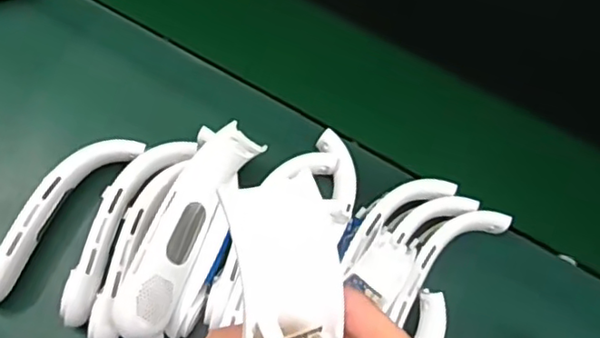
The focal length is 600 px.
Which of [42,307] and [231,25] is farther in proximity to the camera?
[231,25]

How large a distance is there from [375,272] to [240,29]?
49.6 cm

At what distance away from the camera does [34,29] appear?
65.6cm

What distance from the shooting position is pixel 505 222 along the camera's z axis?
0.587m

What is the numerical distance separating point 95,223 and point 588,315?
0.488 m

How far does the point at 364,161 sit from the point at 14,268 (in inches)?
14.17

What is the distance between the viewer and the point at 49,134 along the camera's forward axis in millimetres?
641

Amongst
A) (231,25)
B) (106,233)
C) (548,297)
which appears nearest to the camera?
(106,233)

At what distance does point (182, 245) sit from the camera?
0.515 m

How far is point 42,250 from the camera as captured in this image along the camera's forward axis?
1.864 ft

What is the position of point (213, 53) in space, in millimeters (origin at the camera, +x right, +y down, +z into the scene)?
(-130, -174, 885)

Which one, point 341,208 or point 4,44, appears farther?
point 4,44

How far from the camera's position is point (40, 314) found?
1.830 feet

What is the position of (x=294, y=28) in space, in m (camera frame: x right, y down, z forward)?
(-0.009, -0.216, 0.908)

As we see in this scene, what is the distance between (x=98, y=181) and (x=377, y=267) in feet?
0.913

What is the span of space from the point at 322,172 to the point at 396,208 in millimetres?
80

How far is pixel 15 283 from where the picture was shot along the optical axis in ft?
1.834

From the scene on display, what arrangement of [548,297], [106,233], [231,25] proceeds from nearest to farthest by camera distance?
[106,233], [548,297], [231,25]

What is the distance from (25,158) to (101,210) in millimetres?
146

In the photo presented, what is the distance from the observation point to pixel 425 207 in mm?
576

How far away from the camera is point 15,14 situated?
65.6cm

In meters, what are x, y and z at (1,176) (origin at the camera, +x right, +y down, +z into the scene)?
(-0.315, 0.008, 0.618)

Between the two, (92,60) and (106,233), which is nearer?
(106,233)
